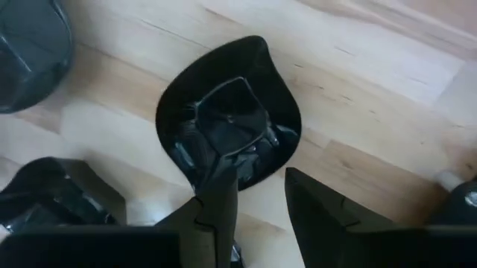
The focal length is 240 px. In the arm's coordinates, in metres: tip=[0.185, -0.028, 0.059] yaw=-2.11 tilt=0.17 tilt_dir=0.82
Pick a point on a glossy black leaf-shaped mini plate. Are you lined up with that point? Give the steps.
Glossy black leaf-shaped mini plate: at (229, 119)
Going straight down, the gripper lands at: (268, 140)
Offset right in the picture ≈ -0.024 m
Offset up in the picture ≈ 0.013 m
Picture right, in the arm's axes = (cos(yaw), sin(yaw)) = (cos(-2.11), sin(-2.11)) = (-0.513, -0.858)
Picture up, in the arm's axes = (-sin(yaw), cos(yaw)) = (0.858, -0.513)
Move = offset right × picture right + offset up × picture up = -0.024 × (-0.513, -0.858) + 0.013 × (0.858, -0.513) = (0.023, 0.014) m
Target = tip + move = (0.185, -0.028) + (0.023, 0.014) = (0.208, -0.014) m
Length of the move = √(0.023² + 0.014²) = 0.027 m
Lined up (within 0.02 m)? 0.027 ≥ 0.02, so no
